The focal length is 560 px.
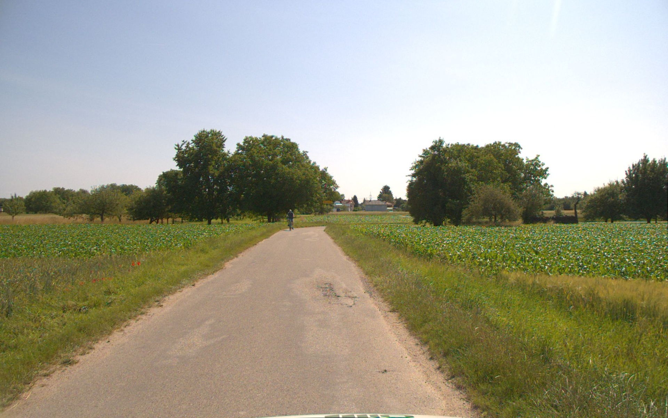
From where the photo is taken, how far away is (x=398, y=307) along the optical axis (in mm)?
8464

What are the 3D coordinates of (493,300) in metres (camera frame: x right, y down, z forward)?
(2.13, 1.24, 7.78)

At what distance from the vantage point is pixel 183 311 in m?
8.59

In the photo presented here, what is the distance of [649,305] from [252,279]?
770 centimetres

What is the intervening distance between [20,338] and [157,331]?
152 cm

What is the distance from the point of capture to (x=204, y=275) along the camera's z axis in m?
13.3

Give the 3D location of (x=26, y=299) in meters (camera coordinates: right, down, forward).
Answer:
(-4.92, 1.40, 8.83)

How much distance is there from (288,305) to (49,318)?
3.36 m

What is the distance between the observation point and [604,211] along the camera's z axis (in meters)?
77.4

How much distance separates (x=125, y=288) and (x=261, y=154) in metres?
69.2

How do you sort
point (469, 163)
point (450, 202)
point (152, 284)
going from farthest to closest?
point (469, 163), point (450, 202), point (152, 284)

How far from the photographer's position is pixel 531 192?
77.9 metres

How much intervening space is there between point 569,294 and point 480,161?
62.6 metres

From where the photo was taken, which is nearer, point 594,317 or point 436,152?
point 594,317

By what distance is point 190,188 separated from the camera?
77758 millimetres

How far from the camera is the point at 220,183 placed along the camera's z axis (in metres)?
79.2

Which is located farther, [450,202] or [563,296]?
[450,202]

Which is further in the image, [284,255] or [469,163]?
[469,163]

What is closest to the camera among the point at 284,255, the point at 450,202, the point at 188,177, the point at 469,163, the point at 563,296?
the point at 563,296

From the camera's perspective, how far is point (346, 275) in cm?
1298

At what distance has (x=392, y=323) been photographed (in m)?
7.51

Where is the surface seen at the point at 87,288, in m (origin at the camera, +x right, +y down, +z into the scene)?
(-4.36, 1.36, 9.72)

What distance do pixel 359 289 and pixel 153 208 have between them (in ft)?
238
